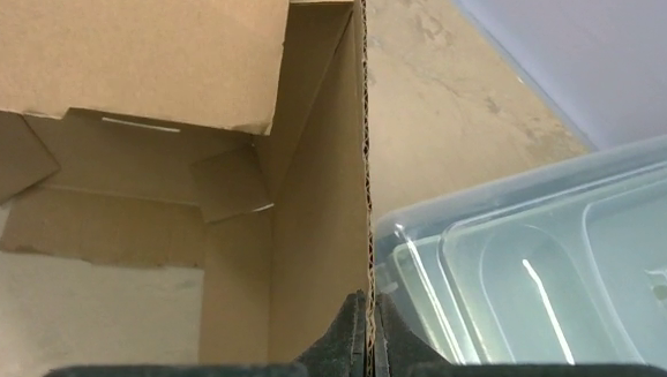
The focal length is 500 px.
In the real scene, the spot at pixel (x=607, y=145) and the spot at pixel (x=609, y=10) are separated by 0.168 m, point to point.
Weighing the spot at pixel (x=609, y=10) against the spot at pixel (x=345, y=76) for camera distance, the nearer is the spot at pixel (x=345, y=76).
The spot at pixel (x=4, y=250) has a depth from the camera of 0.403 m.
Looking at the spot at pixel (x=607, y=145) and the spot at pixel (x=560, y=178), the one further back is the spot at pixel (x=607, y=145).
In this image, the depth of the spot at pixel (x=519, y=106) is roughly 0.603 m.
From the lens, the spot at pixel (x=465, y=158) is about 0.548 m away.
